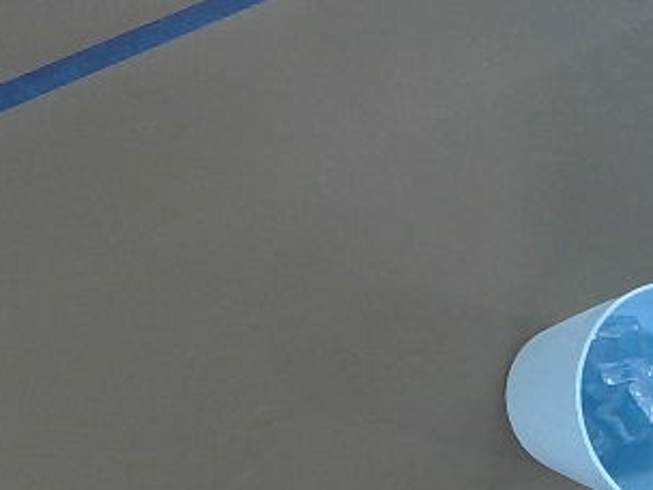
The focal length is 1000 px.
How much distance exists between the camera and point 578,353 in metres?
0.324

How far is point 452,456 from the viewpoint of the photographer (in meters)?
0.389

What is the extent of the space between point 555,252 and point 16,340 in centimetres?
21.2

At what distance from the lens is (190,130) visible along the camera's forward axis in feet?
1.259

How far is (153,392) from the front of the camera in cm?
36.7

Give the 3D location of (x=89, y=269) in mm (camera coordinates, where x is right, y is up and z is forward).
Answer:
(-86, -9, 368)

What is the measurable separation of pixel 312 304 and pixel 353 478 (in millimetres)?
66

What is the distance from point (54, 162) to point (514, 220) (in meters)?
0.183

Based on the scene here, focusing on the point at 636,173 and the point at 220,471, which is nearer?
the point at 220,471

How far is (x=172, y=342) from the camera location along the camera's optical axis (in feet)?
1.219

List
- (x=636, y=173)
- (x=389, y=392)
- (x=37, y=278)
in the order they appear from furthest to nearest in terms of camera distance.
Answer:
(x=636, y=173) → (x=389, y=392) → (x=37, y=278)

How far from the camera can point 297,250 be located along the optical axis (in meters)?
0.387

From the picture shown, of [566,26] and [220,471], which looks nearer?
[220,471]

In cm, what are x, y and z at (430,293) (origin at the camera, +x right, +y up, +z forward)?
(4.1, -1.9, 39.7)

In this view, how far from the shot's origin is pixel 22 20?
1.230 feet

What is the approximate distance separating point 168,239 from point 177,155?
3.2 cm

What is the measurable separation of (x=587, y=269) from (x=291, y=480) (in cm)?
14.8

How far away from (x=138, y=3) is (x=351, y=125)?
0.314ft

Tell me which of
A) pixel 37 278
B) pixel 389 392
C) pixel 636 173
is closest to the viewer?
pixel 37 278

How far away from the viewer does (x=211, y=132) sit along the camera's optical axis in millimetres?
385

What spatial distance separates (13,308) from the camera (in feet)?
1.182

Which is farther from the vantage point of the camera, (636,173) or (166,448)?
(636,173)

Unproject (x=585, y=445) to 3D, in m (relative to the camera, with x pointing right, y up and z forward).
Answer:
(0.082, -0.063, 0.318)
